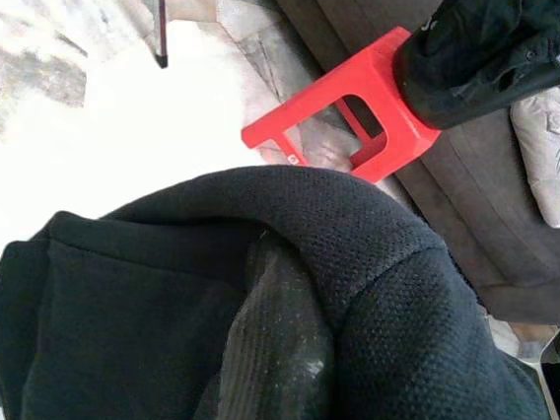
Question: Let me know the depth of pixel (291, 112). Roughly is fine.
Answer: 97 cm

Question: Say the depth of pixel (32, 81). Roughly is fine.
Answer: 81 cm

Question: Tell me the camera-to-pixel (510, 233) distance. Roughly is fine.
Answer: 116 cm

